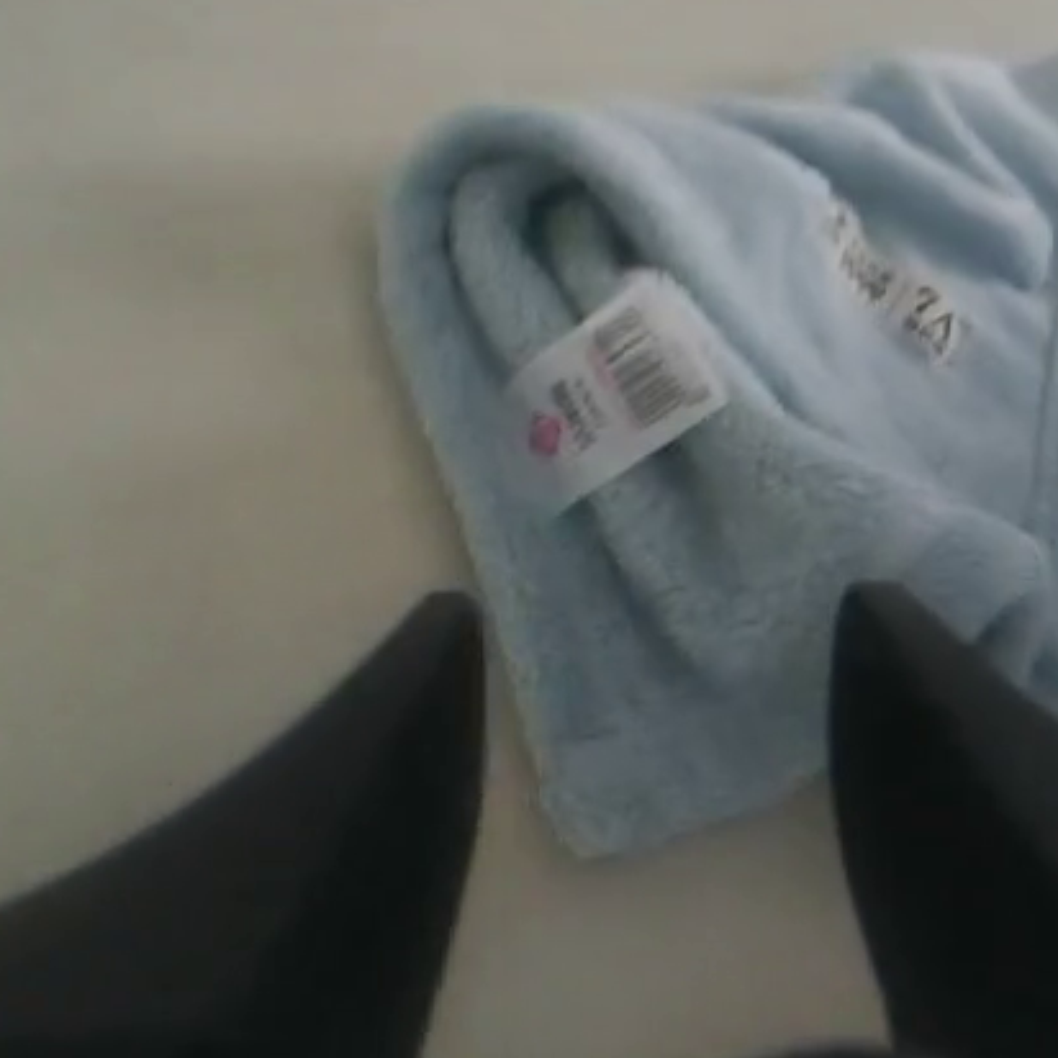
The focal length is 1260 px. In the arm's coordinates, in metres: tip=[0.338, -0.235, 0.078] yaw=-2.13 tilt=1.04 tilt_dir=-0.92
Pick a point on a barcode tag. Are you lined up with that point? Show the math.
Barcode tag: pixel (627, 381)
Going straight down, the gripper lands at: (348, 914)
Gap right in the image ≈ 0.044 m
Gap up in the image ≈ 0.109 m
Image right, in the arm's axes = (cos(yaw), sin(yaw)) = (cos(-2.13), sin(-2.13)) = (-0.531, -0.848)
Image up, in the arm's axes = (-sin(yaw), cos(yaw)) = (0.848, -0.531)
Move = gap right · image right + gap up · image up = 0.044 · (-0.531, -0.848) + 0.109 · (0.848, -0.531) = (0.069, -0.095) m
Target = tip + move = (0.338, -0.235) + (0.069, -0.095) = (0.407, -0.330) m
Length of the move = √(0.069² + (-0.095)²) = 0.117 m
Lined up (within 0.02 m)? 0.117 ≥ 0.02, so no
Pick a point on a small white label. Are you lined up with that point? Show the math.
Small white label: pixel (907, 296)
Going straight down, the gripper lands at: (348, 914)
Gap right in the image ≈ 0.130 m
Gap up in the image ≈ 0.167 m
Image right, in the arm's axes = (cos(yaw), sin(yaw)) = (cos(-2.13), sin(-2.13)) = (-0.531, -0.848)
Image up, in the arm's axes = (-sin(yaw), cos(yaw)) = (0.848, -0.531)
Move = gap right · image right + gap up · image up = 0.130 · (-0.531, -0.848) + 0.167 · (0.848, -0.531) = (0.073, -0.199) m
Target = tip + move = (0.338, -0.235) + (0.073, -0.199) = (0.411, -0.434) m
Length of the move = √(0.073² + (-0.199)²) = 0.212 m
Lined up (within 0.02 m)? 0.212 ≥ 0.02, so no
